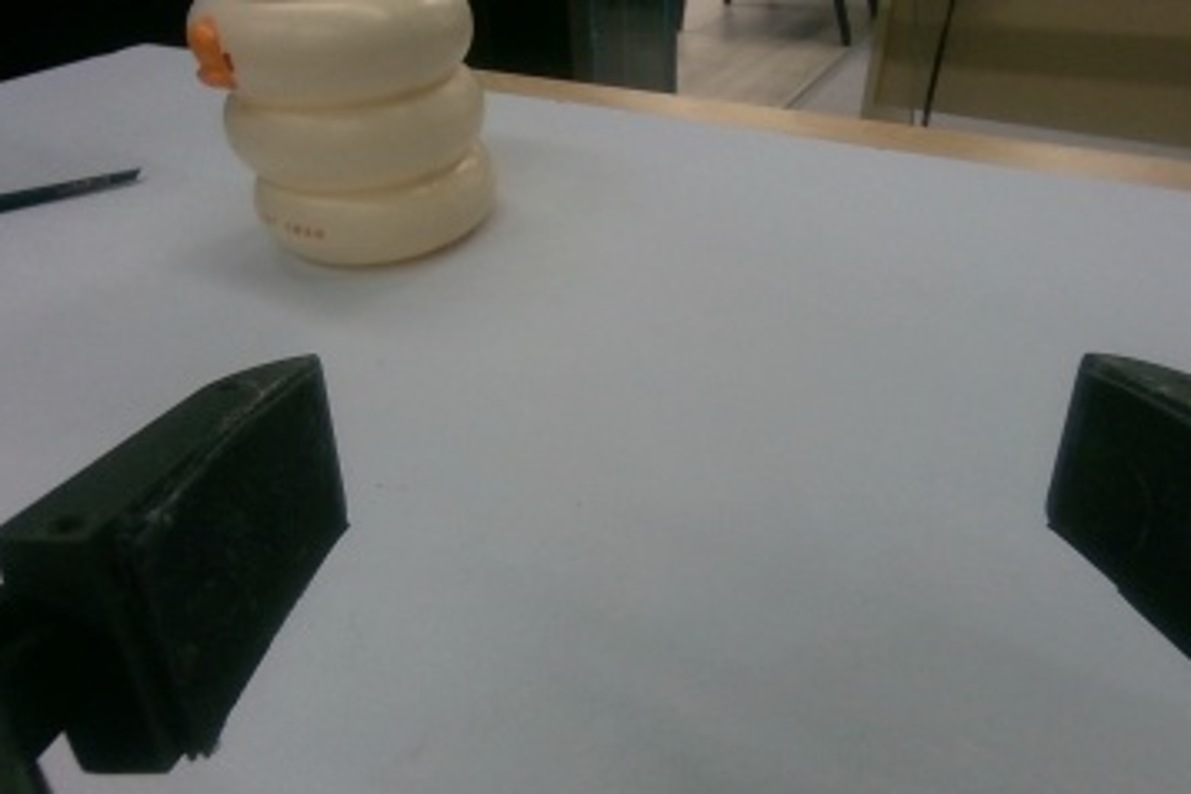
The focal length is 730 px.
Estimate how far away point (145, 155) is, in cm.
41.3
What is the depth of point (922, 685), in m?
0.15
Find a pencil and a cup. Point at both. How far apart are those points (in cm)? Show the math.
Pencil: pixel (41, 198), depth ≈ 36.5 cm
Cup: pixel (358, 141), depth ≈ 26.7 cm
Difference across the image ≈ 20.0 cm
Depth difference = 36.5 - 26.7 = 9.8 cm
Straight-line distance = sqrt(difference across the image^2 + depth difference^2) = sqrt(20.0^2 + 9.8^2) = 22.3 cm
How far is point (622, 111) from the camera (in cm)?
44.4
